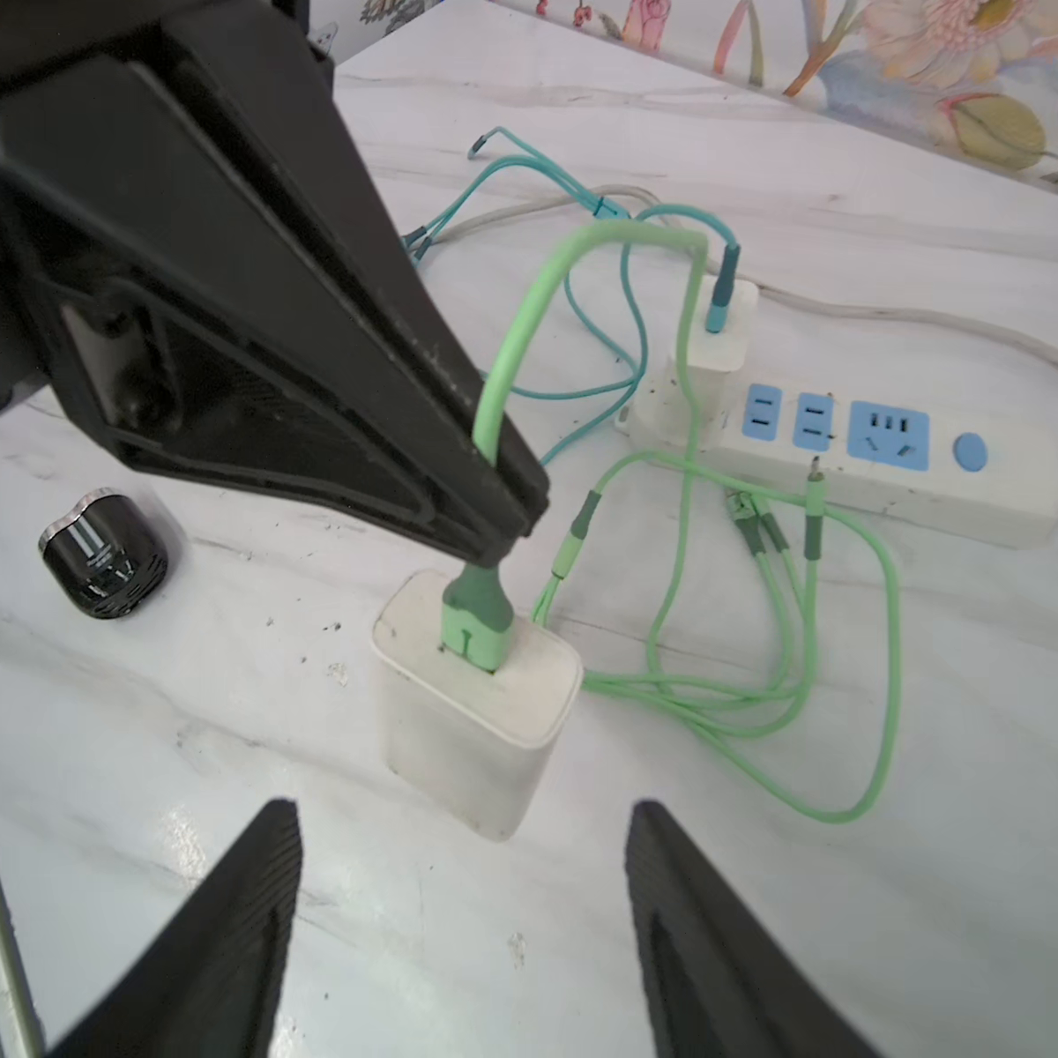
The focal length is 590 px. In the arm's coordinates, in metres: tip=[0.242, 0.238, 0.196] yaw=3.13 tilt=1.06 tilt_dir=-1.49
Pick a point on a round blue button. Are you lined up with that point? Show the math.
Round blue button: pixel (966, 450)
Spot straight below the gripper: (533, 897)
Offset right in the picture ≈ 0.215 m
Offset up in the picture ≈ 0.167 m
Picture right, in the arm's axes = (cos(yaw), sin(yaw)) = (cos(3.13), sin(3.13)) = (-1.000, 0.012)
Picture up, in the arm's axes = (-sin(yaw), cos(yaw)) = (-0.012, -1.000)
Move = offset right × picture right + offset up × picture up = 0.215 × (-1.000, 0.012) + 0.167 × (-0.012, -1.000) = (-0.217, -0.164) m
New position = tip + move = (0.242, 0.238) + (-0.217, -0.164) = (0.025, 0.074) m
Length of the move = √((-0.217)² + (-0.164)²) = 0.272 m
Lined up (within 0.02 m)? 0.272 ≥ 0.02, so no
